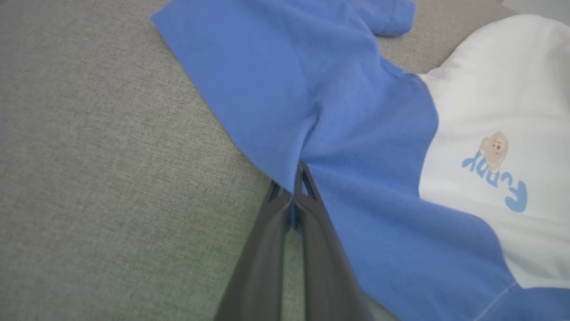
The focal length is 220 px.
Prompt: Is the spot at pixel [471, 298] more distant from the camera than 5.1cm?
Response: yes

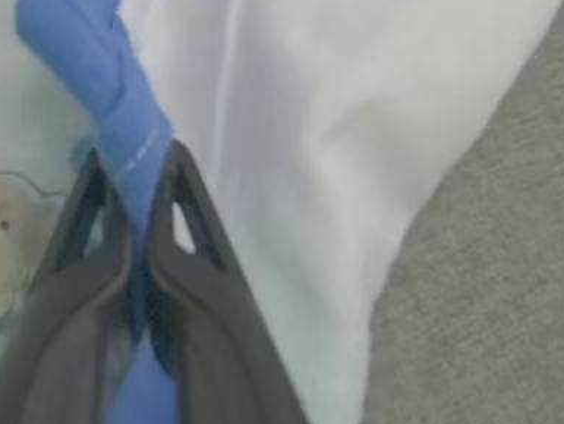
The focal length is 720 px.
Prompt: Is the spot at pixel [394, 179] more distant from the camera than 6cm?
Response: yes

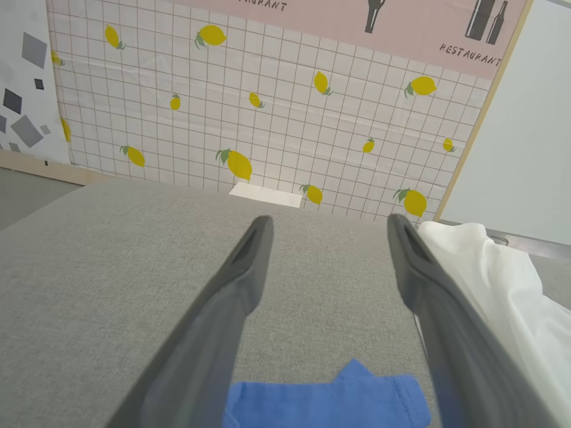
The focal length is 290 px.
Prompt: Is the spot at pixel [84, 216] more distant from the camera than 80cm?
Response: no

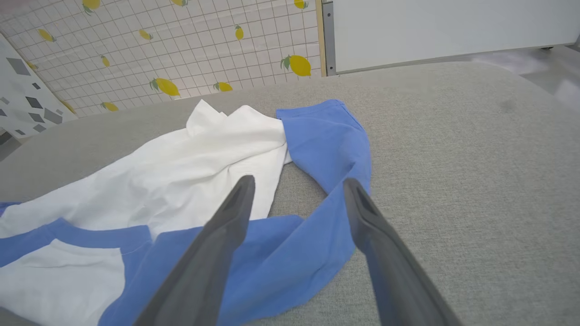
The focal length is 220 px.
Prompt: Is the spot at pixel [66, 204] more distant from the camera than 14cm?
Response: yes

